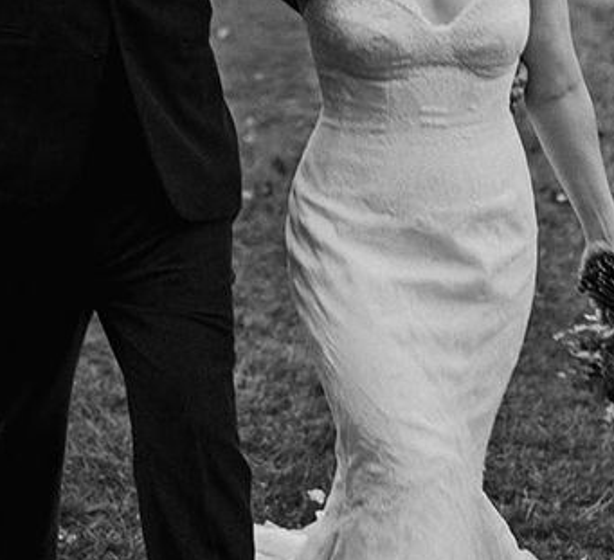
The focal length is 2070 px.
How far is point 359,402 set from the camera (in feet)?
13.7

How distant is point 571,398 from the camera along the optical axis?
6.86 m

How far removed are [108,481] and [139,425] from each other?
2280 mm

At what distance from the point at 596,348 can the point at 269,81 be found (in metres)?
6.95

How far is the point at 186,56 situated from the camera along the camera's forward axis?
4.14 m

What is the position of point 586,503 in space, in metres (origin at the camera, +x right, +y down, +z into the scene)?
(0.82, 0.65, 6.05)

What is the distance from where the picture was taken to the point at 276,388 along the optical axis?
6971 mm

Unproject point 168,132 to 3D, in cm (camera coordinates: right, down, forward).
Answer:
(-27, -29, 406)

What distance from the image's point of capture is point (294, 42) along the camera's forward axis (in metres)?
12.7

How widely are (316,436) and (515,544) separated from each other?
1.24 m

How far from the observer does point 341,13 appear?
4275 millimetres

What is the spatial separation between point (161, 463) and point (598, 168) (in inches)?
51.8

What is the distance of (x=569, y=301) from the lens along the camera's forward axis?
7.83m

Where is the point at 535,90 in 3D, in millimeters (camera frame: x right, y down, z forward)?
(508, -419, 4643)

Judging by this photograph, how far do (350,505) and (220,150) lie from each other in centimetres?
78

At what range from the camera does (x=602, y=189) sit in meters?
4.64

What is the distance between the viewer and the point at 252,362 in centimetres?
724

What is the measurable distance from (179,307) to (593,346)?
116cm
